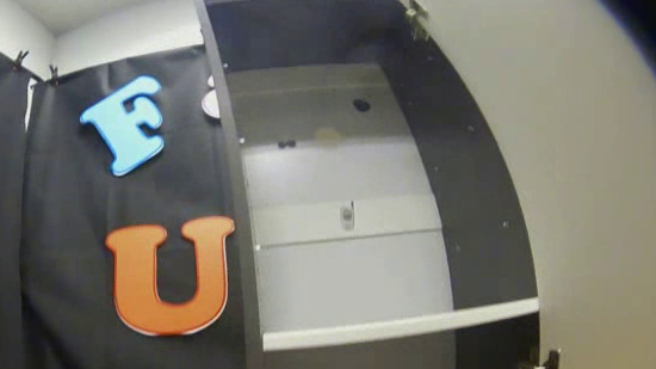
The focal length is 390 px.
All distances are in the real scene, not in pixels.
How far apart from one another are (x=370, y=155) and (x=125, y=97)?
29.24 inches

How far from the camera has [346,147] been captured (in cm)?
73.9

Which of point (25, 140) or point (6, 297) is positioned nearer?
point (6, 297)

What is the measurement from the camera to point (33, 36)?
1528mm

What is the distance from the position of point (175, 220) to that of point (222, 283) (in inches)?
8.10

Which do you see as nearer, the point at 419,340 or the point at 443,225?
the point at 419,340

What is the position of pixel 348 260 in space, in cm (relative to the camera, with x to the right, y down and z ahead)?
(3.9, 14.2, 64.7)

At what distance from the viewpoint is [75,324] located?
0.645 meters

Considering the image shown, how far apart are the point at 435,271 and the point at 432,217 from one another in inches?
4.18

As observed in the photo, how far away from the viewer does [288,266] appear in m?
0.630

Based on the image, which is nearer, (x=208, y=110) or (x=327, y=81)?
(x=327, y=81)

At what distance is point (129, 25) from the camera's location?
1746 mm

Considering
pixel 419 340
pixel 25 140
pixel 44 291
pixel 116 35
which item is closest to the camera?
pixel 419 340

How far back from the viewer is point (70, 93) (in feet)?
3.239

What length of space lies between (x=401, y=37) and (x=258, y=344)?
67.1 cm

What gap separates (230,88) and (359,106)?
267mm

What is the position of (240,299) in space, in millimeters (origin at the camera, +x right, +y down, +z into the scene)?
(-167, 256, 706)

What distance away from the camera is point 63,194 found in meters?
0.796

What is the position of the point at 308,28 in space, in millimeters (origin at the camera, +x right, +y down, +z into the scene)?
(-3, -333, 679)

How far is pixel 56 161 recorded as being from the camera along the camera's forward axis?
84.0 centimetres

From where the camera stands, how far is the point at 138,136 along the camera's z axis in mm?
938

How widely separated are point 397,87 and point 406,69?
6.9 cm

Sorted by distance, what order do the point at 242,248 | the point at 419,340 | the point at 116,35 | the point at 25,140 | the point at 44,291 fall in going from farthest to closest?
1. the point at 116,35
2. the point at 25,140
3. the point at 44,291
4. the point at 419,340
5. the point at 242,248
